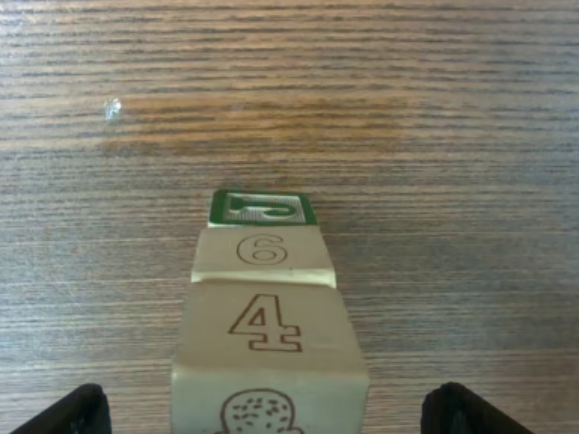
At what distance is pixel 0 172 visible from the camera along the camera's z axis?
0.148m

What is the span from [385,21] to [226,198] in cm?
6.8

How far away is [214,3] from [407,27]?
55mm

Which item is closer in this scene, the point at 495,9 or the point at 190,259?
the point at 495,9

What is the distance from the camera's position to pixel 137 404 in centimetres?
18.2

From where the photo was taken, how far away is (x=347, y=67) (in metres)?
0.144

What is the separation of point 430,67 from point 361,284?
0.241ft

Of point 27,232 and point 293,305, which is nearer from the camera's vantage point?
point 293,305

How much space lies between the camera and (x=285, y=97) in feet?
0.480

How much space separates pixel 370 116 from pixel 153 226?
0.077 m

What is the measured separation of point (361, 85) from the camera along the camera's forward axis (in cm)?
14.7

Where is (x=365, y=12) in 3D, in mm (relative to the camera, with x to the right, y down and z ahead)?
(21, -57, 140)

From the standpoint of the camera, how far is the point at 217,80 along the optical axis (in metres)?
0.143

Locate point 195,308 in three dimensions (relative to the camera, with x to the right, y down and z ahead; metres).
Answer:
(-0.017, 0.017, 0.088)

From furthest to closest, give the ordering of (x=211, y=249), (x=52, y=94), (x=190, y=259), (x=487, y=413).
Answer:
(x=190, y=259) → (x=52, y=94) → (x=211, y=249) → (x=487, y=413)

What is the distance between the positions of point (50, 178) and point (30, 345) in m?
0.064

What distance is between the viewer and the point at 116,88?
0.465ft

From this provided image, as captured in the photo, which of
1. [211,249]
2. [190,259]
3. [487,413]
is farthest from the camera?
[190,259]

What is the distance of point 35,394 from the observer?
17.7 centimetres

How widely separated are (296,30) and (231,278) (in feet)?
0.254

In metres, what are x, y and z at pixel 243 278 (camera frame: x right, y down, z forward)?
(-0.010, 0.013, 0.101)

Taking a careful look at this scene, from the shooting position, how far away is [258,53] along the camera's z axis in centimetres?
14.2

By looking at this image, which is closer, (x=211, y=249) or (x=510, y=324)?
(x=211, y=249)
